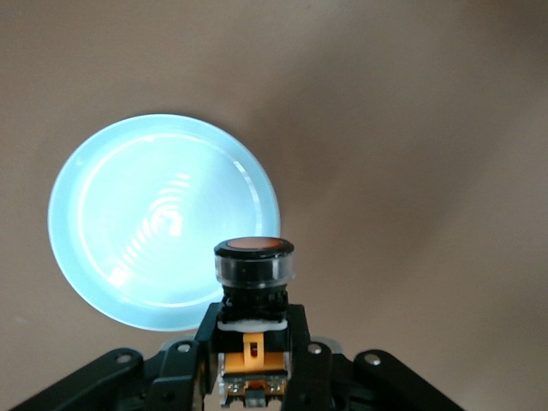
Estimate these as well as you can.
Input: What is the distance between the spot at pixel (20, 71) and the spot at pixel (305, 159), measured point to point?
1: 11.5 cm
2: 23.8 cm
Output: 2
Input: Which one is deeper in the image, the spot at pixel (461, 164) or the spot at pixel (20, 71)?
1: the spot at pixel (461, 164)
2: the spot at pixel (20, 71)
Output: 1
Input: Camera-to-spot at pixel (234, 155) range?
1: 28.0 cm
2: 60.6 cm
Output: 1
Input: Nearer to camera: the spot at pixel (161, 28), or the spot at pixel (328, 247)?
1: the spot at pixel (328, 247)
2: the spot at pixel (161, 28)
Output: 2
Input: Camera-to-spot at pixel (305, 159) range?
1: 30.2 cm
2: 51.7 cm
Output: 1
Input: The spot at pixel (363, 62) closer than 15 cm to the lens?
1: Yes
2: No
Output: 2
